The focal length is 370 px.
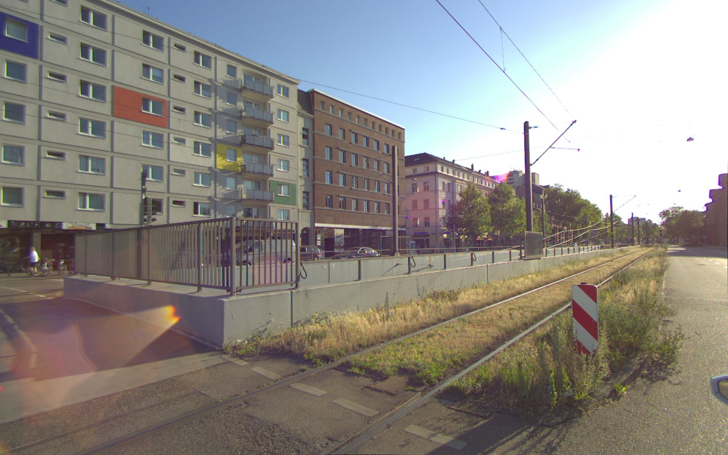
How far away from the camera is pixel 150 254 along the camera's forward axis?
7315 mm

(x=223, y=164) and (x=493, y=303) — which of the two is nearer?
(x=493, y=303)

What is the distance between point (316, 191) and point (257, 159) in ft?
28.7

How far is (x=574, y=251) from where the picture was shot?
26.8 metres

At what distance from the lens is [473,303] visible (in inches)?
359

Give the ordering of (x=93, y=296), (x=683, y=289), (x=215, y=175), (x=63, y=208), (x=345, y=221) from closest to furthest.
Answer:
(x=93, y=296), (x=683, y=289), (x=63, y=208), (x=215, y=175), (x=345, y=221)

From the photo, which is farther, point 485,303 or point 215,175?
point 215,175

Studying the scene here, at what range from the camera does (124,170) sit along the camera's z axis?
30.8 meters

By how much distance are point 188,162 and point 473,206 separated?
48138 millimetres

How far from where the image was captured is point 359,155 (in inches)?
2135

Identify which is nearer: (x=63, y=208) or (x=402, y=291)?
(x=402, y=291)

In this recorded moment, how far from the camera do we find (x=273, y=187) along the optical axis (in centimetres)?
4237

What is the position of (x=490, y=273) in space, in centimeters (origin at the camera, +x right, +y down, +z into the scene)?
(443, 150, 1342)

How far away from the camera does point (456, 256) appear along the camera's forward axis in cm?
3013

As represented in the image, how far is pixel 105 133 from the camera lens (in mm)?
29896

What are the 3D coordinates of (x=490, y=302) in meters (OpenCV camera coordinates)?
(2.90, 1.62, 8.73)

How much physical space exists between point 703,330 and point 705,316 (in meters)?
1.37

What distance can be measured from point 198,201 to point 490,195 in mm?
61025

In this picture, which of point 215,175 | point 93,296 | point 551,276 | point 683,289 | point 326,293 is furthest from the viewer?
point 215,175

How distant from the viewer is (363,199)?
180 ft

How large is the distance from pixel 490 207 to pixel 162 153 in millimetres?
63499

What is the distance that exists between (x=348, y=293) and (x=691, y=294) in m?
10.0

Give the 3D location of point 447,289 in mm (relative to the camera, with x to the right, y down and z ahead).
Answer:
(2060, 1448, 9467)
